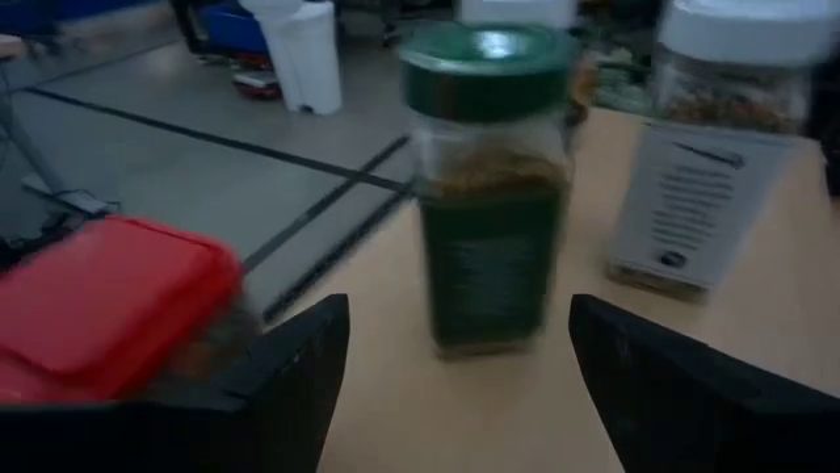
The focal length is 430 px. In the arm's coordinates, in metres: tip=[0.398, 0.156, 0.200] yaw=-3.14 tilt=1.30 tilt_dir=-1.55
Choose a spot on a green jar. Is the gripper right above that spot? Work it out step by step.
Green jar: pixel (488, 184)
Spot straight below the gripper: (461, 428)
Gap right in the image: about 0.009 m
Gap up in the image: about 0.022 m
Image right, in the arm's axes = (cos(yaw), sin(yaw)) = (cos(-3.14), sin(-3.14)) = (-1.000, -0.002)
Image up, in the arm's axes = (-sin(yaw), cos(yaw)) = (0.002, -1.000)
Move = gap right * image right + gap up * image up = 0.009 * (-1.000, -0.002) + 0.022 * (0.002, -1.000) = (-0.009, -0.022) m
New position = tip + move = (0.398, 0.156) + (-0.009, -0.022) = (0.389, 0.134) m
Length of the move = sqrt((-0.009)^2 + (-0.022)^2) = 0.024 m
Lined up (within 0.02 m)? 0.024 >= 0.02, so no
